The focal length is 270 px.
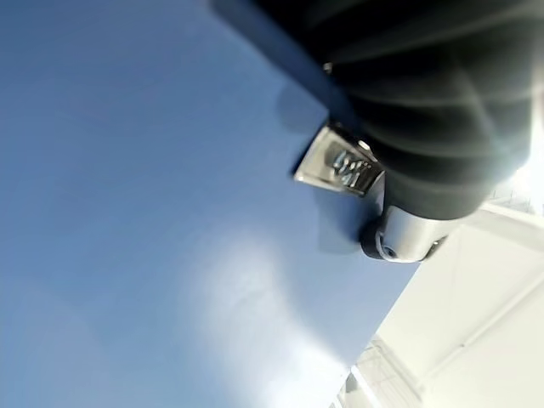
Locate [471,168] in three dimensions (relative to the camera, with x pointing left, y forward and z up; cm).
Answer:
(-4.7, 6.4, 1.2)

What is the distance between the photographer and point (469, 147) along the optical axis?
61 millimetres

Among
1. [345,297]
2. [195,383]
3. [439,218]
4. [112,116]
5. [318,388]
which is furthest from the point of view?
[318,388]

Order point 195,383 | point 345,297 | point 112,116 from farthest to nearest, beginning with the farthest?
point 345,297 > point 195,383 > point 112,116

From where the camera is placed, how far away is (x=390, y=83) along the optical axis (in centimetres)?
6.3

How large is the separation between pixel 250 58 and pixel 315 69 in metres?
0.020

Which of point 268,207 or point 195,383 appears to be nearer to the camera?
point 268,207

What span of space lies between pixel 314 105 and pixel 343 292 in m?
0.090

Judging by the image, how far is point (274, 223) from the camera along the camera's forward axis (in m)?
0.090

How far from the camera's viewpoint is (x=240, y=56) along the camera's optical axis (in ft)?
0.204

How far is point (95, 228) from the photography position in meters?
0.064

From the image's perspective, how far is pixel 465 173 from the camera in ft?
0.217

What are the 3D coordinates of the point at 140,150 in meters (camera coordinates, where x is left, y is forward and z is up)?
(0.032, 0.062, 0.016)

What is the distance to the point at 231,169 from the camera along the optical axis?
7.4cm

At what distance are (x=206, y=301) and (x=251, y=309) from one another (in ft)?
0.067

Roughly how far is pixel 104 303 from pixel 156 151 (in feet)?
0.147

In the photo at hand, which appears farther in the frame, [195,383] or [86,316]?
[195,383]

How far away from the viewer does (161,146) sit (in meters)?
0.064

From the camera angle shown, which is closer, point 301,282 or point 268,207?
point 268,207

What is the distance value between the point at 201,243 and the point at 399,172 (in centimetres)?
6.2

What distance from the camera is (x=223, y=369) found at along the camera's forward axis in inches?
4.42

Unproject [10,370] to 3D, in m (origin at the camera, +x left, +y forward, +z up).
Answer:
(0.070, 0.069, -0.040)
